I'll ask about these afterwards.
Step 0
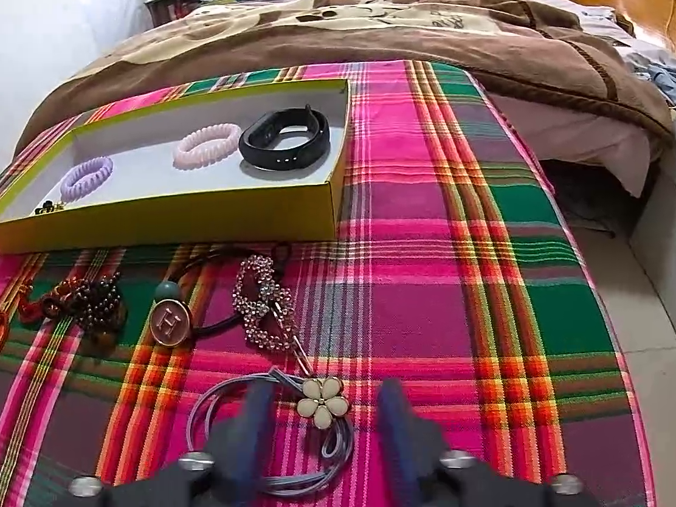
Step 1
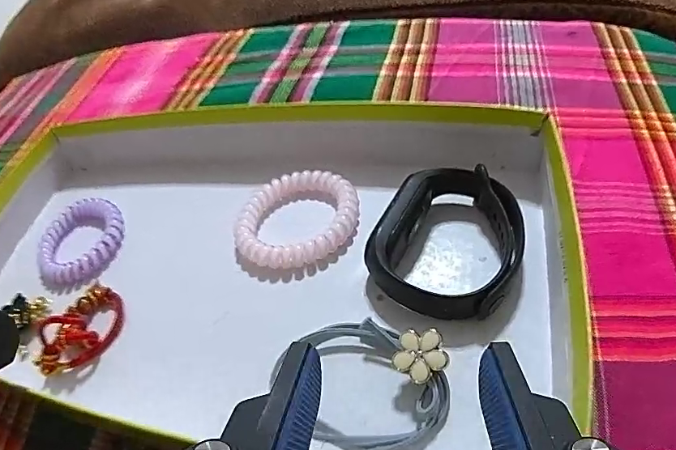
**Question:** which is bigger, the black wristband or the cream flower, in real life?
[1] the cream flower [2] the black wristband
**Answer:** 2

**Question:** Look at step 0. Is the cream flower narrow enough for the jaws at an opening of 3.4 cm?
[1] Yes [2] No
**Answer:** 1

